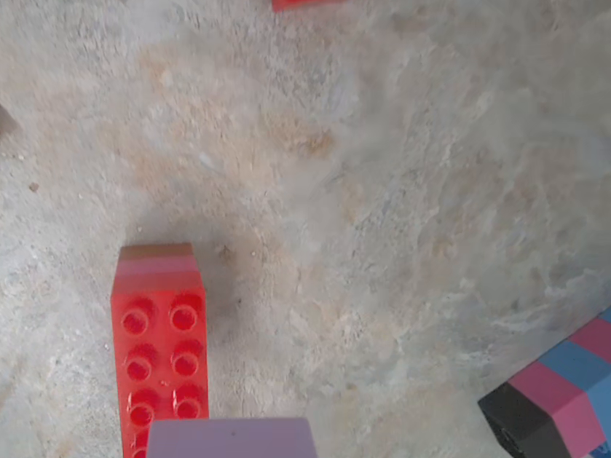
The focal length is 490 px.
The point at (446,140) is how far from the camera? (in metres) 0.243 metres
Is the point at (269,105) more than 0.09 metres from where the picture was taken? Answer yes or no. Yes
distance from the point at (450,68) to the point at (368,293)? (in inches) 4.1 inches
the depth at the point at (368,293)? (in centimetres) 24.9 centimetres
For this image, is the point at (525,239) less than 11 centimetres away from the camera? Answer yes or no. No
